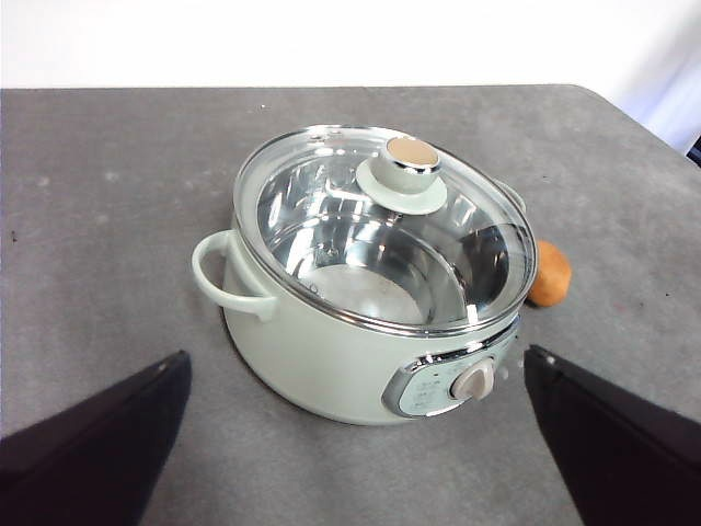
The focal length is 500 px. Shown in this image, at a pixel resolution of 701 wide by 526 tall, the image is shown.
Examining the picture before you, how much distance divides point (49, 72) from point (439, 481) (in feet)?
2.214

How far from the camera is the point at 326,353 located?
0.328 m

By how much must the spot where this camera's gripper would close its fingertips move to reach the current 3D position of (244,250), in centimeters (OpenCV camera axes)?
(-7.7, -3.6, 20.5)

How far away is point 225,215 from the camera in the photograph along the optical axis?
1.811 ft

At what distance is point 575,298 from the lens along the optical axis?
0.580 m

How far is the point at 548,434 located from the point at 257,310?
9.23 inches

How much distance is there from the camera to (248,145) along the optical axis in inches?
25.82

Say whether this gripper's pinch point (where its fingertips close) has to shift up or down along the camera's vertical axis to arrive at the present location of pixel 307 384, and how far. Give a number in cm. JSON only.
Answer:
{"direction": "down", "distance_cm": 6.0}

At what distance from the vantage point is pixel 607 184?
789mm

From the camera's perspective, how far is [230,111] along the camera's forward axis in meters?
0.708

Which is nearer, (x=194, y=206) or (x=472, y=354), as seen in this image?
(x=472, y=354)

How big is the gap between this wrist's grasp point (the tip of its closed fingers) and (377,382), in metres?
0.212

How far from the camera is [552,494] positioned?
40.2 cm

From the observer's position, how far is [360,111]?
2.600 feet

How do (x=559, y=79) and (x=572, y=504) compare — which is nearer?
(x=572, y=504)

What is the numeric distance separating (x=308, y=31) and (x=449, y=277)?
1.608 ft

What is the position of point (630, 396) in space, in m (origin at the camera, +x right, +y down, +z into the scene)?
(0.055, 0.027, 0.102)

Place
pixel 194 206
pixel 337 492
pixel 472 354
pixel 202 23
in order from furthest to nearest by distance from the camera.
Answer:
pixel 202 23, pixel 194 206, pixel 337 492, pixel 472 354

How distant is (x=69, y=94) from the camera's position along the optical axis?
654mm

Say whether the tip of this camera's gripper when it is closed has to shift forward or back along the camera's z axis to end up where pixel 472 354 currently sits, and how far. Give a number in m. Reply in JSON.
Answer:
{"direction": "forward", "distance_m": 0.200}

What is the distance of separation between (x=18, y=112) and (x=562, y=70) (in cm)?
97.6

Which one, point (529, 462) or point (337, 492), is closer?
point (337, 492)

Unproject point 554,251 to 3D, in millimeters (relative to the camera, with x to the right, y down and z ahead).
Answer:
(216, -13, 550)

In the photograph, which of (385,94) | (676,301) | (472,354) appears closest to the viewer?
(472,354)

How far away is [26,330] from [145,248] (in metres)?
0.127

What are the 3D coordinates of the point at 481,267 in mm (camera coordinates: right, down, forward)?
(108, 4, 440)

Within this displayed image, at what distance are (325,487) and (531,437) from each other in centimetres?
18.8
